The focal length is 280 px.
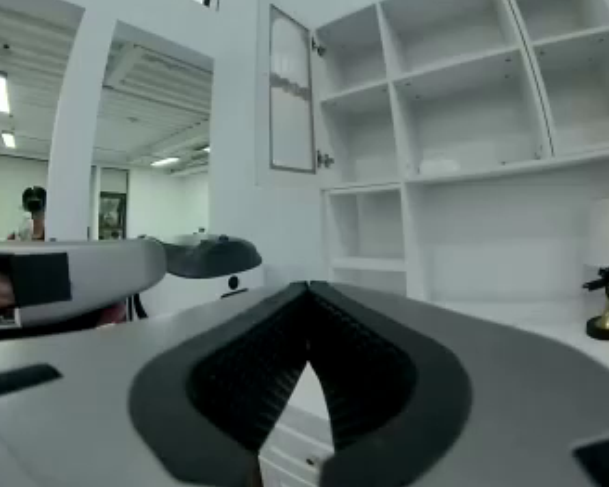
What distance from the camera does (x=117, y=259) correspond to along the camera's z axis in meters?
0.11

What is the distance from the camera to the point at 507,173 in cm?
69.2

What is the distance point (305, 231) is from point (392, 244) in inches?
17.53

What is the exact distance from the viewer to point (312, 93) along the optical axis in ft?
2.84

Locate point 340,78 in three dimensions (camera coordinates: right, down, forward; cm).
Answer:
(15.4, -67.2, 101.5)

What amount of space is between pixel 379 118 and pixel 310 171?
0.41 meters

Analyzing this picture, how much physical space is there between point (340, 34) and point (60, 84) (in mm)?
2602

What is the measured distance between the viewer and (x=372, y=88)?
0.78m

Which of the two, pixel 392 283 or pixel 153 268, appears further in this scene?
pixel 392 283

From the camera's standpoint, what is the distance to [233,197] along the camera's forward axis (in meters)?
1.66

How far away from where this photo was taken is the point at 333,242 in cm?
96.8

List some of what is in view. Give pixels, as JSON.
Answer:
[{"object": "small lamp", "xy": [608, 281]}]

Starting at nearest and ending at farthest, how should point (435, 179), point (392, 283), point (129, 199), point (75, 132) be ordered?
point (435, 179)
point (392, 283)
point (75, 132)
point (129, 199)

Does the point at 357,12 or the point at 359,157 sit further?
the point at 359,157

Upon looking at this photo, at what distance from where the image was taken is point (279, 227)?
1.45m

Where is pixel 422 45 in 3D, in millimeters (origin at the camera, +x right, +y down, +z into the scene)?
(462, -723, 831)

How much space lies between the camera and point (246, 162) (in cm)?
155.4

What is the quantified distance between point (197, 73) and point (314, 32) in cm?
160.6
